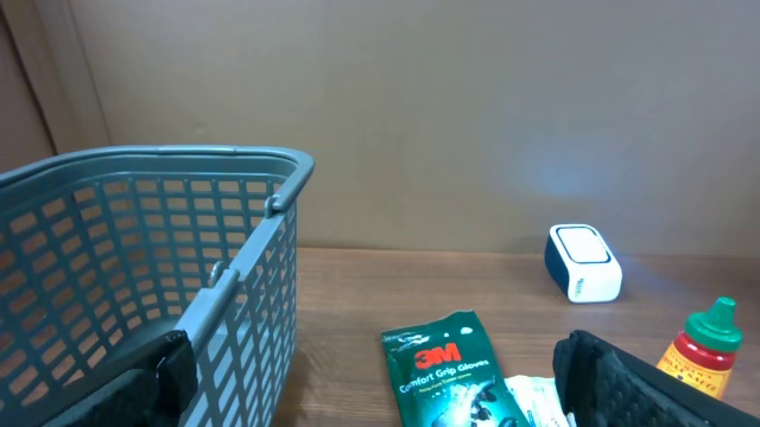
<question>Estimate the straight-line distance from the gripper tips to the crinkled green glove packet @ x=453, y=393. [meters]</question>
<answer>0.388 m</answer>
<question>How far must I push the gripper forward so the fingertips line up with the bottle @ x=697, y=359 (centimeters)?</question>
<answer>17.7 cm</answer>
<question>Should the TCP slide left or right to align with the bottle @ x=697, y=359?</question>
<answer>Right</answer>
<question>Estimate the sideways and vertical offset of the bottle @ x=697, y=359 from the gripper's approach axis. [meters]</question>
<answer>Right: 0.281 m / down: 0.193 m</answer>
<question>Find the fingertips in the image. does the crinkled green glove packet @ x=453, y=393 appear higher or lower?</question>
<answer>Lower</answer>
